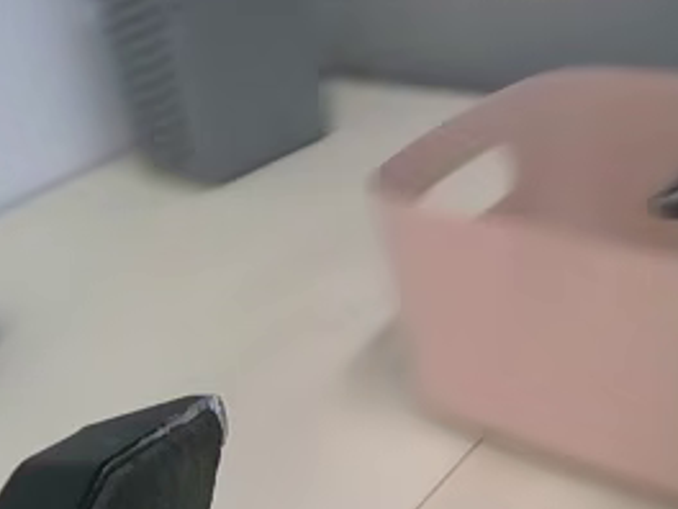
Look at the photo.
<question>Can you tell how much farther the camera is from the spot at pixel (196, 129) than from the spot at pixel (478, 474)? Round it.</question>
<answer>0.29m</answer>
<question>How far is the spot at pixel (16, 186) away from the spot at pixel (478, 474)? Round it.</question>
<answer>0.44m</answer>
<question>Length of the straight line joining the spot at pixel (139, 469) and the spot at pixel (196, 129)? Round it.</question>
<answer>0.58m</answer>
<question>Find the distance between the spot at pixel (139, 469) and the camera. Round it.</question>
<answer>0.08m</answer>
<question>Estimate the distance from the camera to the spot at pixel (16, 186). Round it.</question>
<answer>0.70m</answer>
